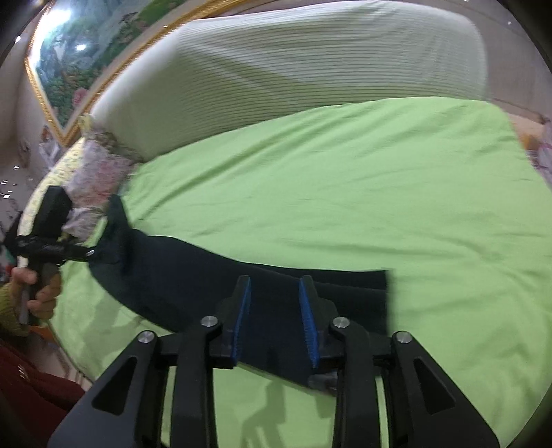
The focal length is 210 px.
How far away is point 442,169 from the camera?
0.823 ft

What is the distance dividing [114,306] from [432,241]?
22.60 inches

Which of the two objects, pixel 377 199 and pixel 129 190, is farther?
pixel 129 190

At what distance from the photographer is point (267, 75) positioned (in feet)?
1.414

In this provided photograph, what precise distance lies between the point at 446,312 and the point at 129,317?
0.491 m

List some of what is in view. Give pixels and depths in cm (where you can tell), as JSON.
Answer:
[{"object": "striped white pillow roll", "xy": [293, 65], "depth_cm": 40.3}, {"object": "floral patterned cover", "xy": [96, 172], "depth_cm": 57.0}, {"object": "green sheet", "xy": [344, 179], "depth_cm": 32.0}, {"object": "dark pants", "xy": [194, 286]}]

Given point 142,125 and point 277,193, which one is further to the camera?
point 142,125

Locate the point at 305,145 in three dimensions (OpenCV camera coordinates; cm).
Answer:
(6.2, -16.7, 40.8)

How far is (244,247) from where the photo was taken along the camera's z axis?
31.6 cm

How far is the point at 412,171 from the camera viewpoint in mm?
276

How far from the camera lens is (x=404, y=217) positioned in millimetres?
244

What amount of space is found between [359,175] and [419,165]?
4.21 inches

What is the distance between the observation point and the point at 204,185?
44.7 centimetres

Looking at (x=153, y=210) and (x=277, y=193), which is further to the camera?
(x=153, y=210)

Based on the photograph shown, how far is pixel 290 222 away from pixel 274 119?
32.9 centimetres

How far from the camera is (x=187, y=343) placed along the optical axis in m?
0.066

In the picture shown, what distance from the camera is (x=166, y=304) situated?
0.286 meters

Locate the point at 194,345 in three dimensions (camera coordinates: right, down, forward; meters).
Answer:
(-0.030, 0.044, 0.066)
